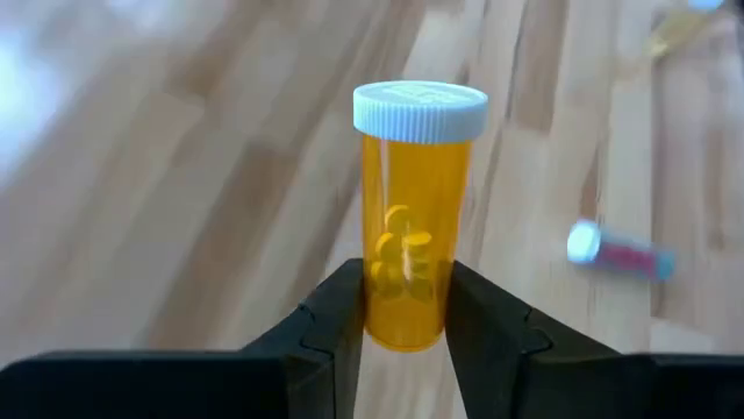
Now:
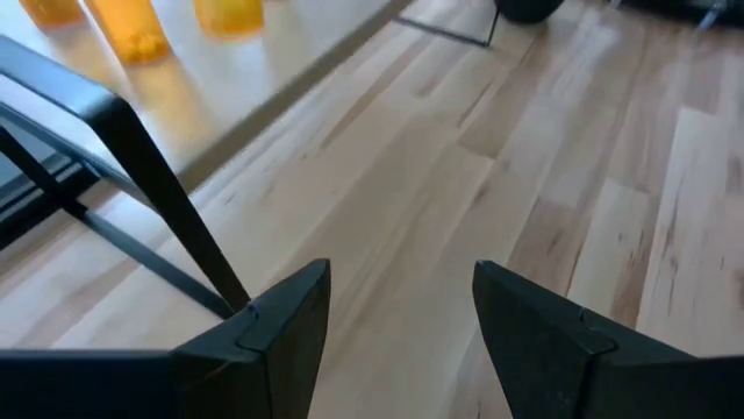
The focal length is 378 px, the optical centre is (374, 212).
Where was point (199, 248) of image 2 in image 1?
moved
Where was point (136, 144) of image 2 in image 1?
moved
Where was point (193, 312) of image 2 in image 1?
out of view
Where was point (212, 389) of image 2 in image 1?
on the gripper
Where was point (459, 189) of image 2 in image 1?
[156, 145]
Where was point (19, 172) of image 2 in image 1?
out of view
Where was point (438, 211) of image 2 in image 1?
[126, 177]
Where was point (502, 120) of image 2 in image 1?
[223, 46]
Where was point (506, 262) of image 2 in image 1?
[198, 227]
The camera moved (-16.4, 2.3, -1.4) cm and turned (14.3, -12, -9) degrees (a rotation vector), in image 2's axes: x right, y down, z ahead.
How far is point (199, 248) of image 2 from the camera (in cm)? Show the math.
In image 1: it moved, so can't triangulate
Depth by eye ~ 14.8 cm
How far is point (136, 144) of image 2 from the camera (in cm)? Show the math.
In image 1: it moved, so can't triangulate
Depth by eye ~ 10.6 cm
